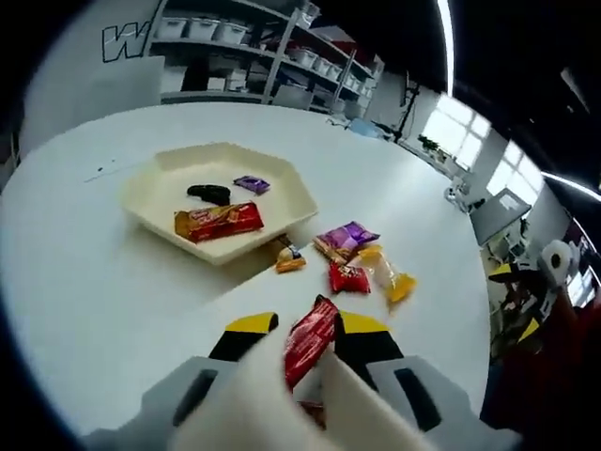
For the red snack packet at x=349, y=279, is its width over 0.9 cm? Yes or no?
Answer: yes
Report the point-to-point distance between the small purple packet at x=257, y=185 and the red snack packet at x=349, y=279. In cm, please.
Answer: 15.3 cm
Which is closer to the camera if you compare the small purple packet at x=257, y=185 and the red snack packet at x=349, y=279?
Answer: the red snack packet
